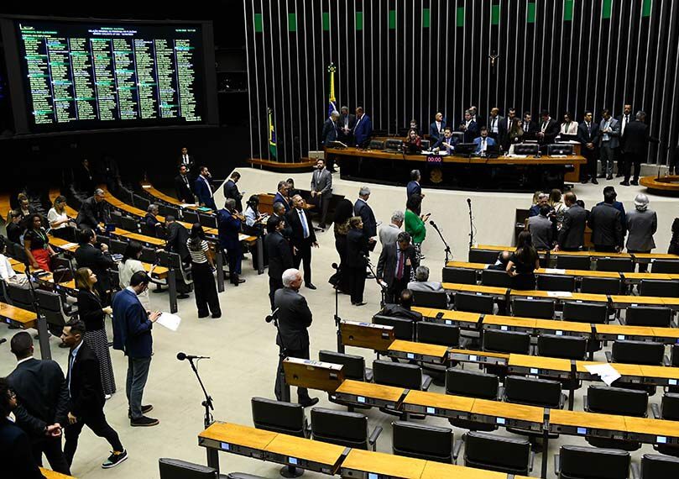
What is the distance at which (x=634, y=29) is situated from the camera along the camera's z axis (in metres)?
14.8

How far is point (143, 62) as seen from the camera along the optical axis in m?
15.6

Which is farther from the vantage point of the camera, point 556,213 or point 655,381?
point 556,213

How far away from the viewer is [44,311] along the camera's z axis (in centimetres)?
803

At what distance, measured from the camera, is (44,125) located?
14586mm

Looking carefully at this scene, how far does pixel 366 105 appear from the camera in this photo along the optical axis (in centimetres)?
1808

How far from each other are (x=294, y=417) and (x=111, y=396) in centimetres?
266

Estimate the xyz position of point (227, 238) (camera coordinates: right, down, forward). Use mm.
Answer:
(-1815, -20, 10336)

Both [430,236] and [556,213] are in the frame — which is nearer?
[556,213]

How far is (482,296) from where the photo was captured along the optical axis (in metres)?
7.70

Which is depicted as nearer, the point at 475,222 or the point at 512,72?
the point at 475,222

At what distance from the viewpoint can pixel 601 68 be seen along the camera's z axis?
1541cm

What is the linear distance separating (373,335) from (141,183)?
13.4 m

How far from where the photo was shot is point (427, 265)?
1180cm

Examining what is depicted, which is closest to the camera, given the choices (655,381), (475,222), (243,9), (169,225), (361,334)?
(655,381)

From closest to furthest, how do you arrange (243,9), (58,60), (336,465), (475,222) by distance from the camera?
(336,465)
(475,222)
(58,60)
(243,9)

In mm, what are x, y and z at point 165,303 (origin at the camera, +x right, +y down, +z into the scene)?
(-2643, 977, 9742)

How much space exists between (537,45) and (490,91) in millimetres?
1569

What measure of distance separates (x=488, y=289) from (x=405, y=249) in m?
1.17

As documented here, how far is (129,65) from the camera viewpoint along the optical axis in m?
15.4

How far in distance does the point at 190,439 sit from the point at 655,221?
756 centimetres

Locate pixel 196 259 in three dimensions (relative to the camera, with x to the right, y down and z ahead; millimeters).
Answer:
(-1906, 264, 8555)

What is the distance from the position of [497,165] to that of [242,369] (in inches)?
287
